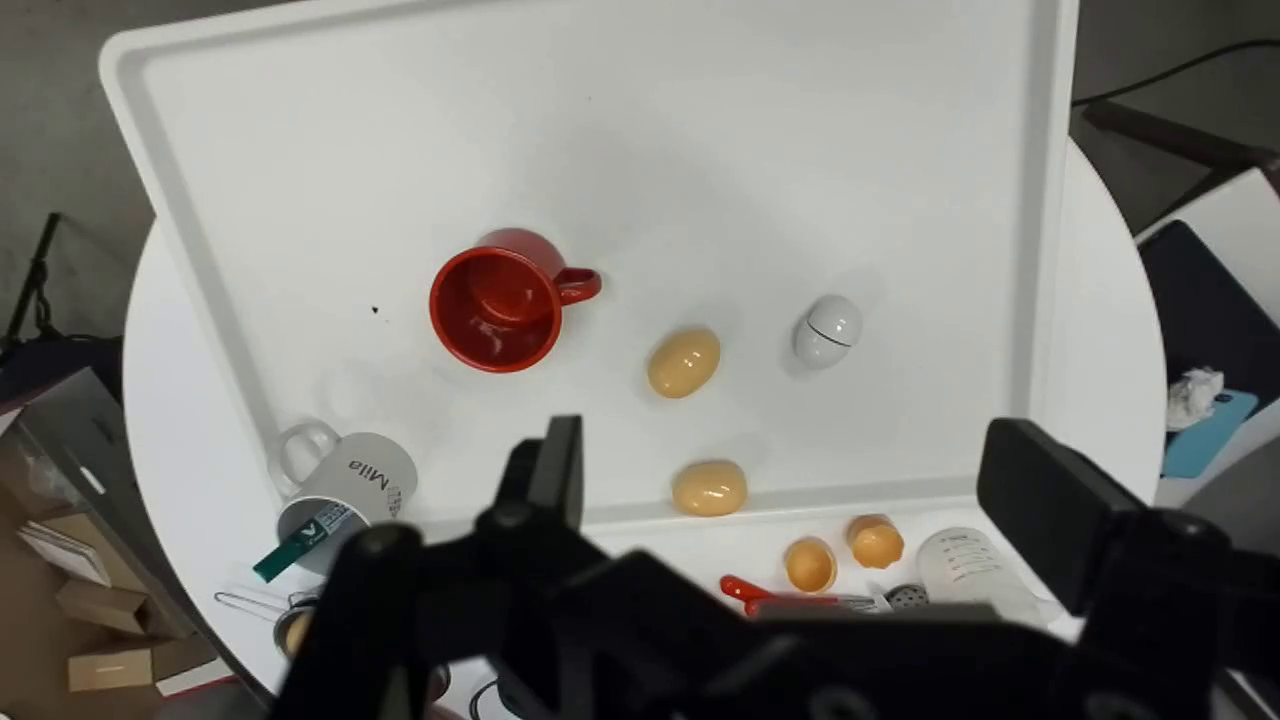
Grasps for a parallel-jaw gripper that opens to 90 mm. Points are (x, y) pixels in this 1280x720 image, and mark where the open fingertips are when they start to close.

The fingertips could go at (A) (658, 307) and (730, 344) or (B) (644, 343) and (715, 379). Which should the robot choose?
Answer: B

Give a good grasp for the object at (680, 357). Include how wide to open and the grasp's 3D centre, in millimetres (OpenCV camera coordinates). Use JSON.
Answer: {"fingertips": [[650, 323], [717, 387]], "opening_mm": 78, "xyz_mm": [33, -4, 586]}

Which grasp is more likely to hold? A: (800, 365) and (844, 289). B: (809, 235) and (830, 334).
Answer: A

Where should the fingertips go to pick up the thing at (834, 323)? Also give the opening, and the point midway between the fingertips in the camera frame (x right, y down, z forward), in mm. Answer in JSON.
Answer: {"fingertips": [[821, 281], [835, 376]], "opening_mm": 82, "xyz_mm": [146, -24, 574]}

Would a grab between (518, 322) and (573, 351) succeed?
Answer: Yes

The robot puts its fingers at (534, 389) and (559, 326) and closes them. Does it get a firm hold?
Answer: No

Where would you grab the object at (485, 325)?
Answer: [[437, 249], [564, 250]]

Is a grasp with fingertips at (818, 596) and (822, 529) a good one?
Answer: Yes

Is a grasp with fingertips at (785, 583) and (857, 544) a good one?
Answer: No

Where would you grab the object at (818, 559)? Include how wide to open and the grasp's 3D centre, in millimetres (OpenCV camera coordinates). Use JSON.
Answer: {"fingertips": [[778, 546], [839, 578]], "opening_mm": 68, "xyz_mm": [152, 184, 671]}

